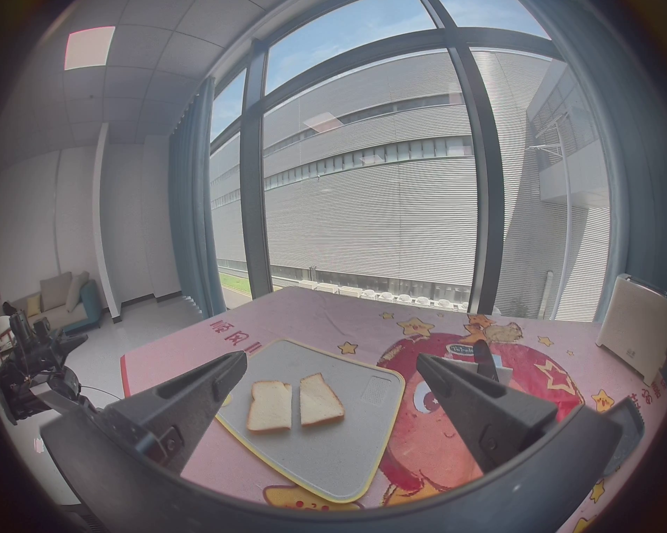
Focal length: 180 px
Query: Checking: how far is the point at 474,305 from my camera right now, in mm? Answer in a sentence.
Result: Looking through the camera, the point at 474,305 is about 668 mm away.
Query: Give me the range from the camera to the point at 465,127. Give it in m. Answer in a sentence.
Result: Measured from the camera, the point at 465,127 is 0.576 m away.
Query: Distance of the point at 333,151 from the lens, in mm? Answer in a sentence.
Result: The point at 333,151 is at a depth of 944 mm.
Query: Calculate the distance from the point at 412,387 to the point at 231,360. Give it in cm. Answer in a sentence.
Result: The distance of the point at 412,387 from the point at 231,360 is about 25.3 cm.
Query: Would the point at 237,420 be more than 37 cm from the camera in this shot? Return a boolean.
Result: False
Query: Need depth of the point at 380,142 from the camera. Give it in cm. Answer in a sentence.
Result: The depth of the point at 380,142 is 80.0 cm.
